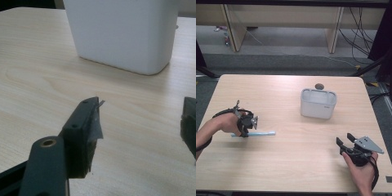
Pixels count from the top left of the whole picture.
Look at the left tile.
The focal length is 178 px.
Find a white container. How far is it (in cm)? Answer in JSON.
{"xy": [123, 33], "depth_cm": 21.0}
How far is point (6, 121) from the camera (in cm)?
18.4
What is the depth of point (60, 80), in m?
0.240
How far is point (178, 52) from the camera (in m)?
0.284
